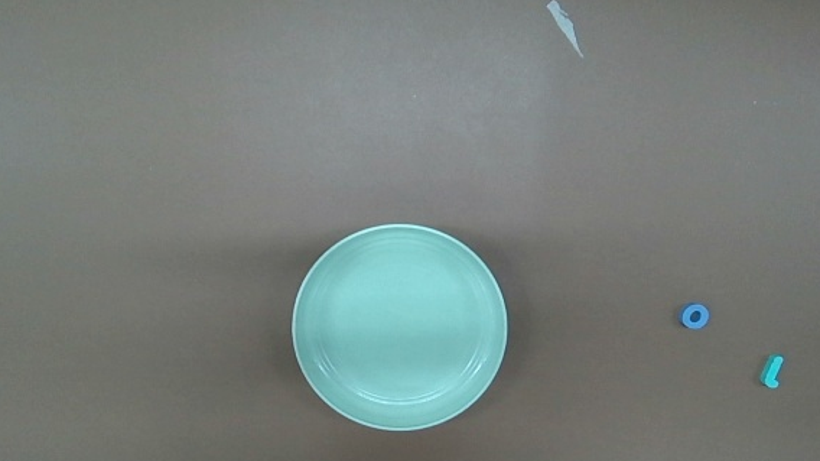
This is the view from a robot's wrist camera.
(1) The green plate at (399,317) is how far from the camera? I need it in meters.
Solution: Approx. 0.534 meters.
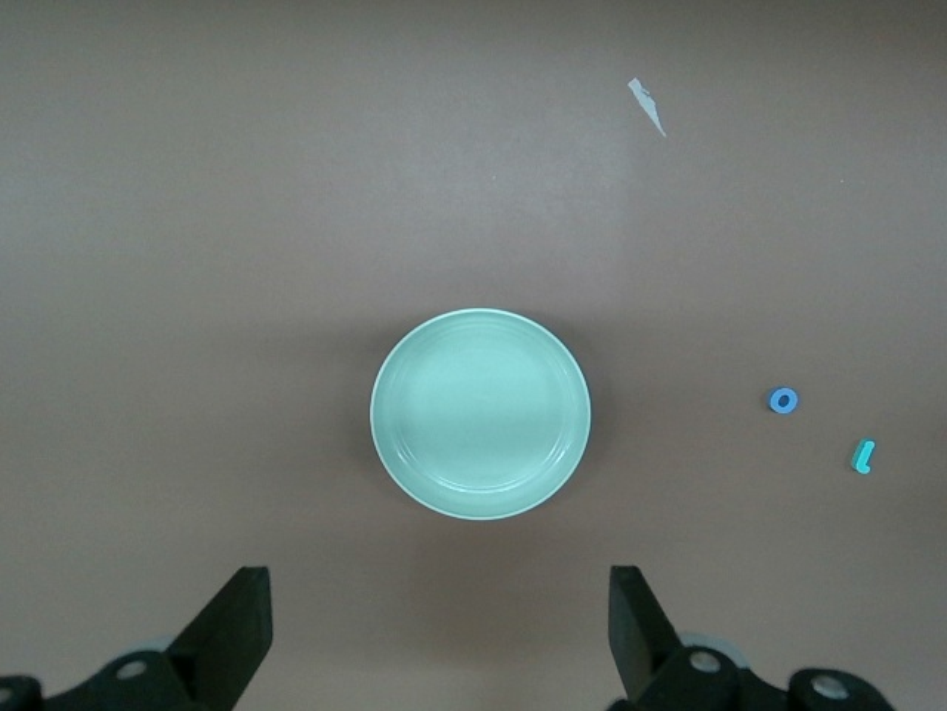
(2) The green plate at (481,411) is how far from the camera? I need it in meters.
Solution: Approx. 0.536 meters.
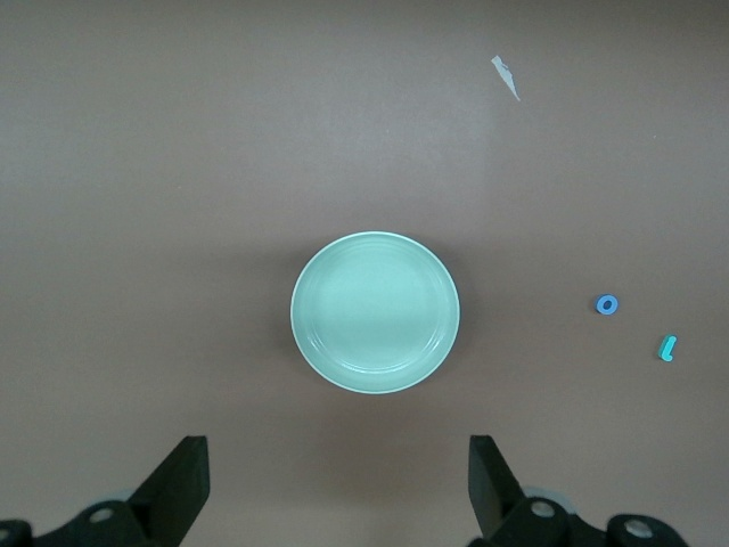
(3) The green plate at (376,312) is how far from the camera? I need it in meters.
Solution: Approx. 0.538 meters.
